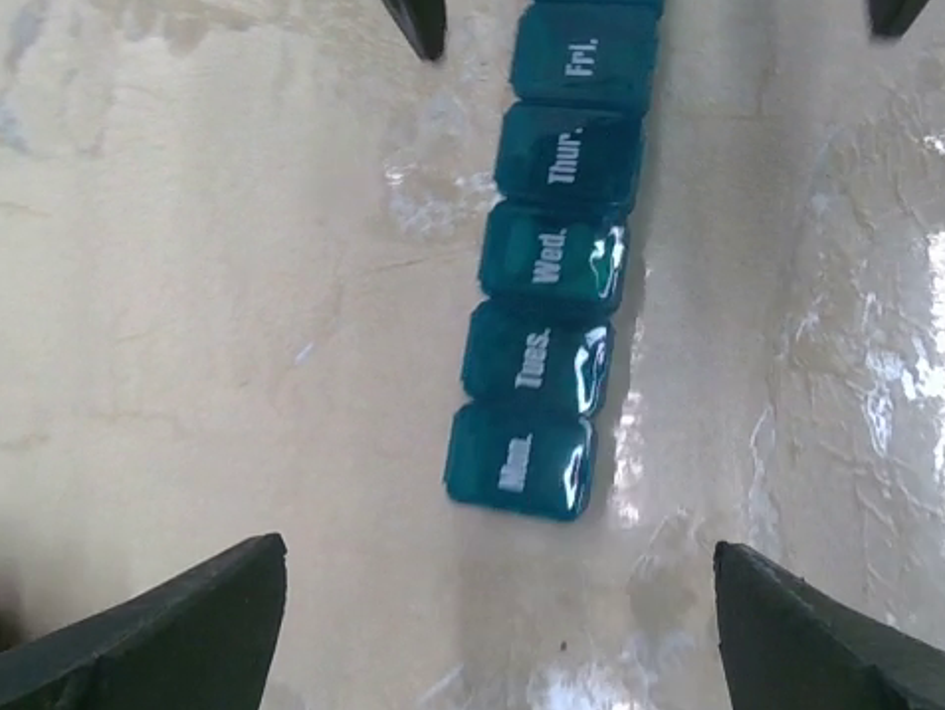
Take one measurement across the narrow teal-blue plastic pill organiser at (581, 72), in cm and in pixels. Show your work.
Real size ≈ 4.0 cm
Opposite edges: (488, 216), (627, 239)
Size in the image = sqrt((627 - 488)^2 + (239 - 216)^2) = 141 px
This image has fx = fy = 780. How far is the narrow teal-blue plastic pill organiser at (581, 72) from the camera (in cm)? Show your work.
Depth = focal length * real size / size in the image = 780 * 4.0 / 141 = 22.1 cm
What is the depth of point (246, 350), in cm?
25.7
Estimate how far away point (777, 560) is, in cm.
21.3
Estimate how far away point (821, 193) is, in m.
0.217
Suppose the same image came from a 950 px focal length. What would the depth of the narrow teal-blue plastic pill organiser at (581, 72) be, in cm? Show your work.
Depth = focal length * real size / size in the image = 950 * 4.0 / 141 = 27.0 cm
